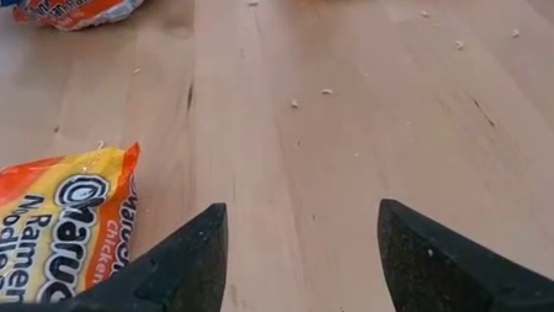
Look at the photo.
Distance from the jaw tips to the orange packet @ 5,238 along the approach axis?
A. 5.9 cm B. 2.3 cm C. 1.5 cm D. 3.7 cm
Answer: D
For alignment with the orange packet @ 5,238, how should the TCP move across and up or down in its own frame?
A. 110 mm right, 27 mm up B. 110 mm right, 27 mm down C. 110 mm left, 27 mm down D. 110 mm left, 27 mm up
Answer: C
